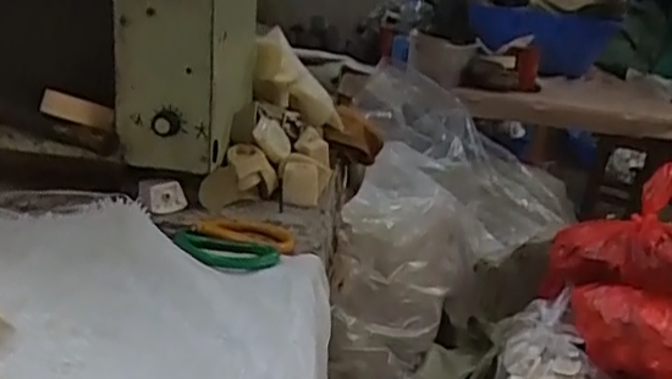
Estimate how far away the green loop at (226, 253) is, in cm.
61.1
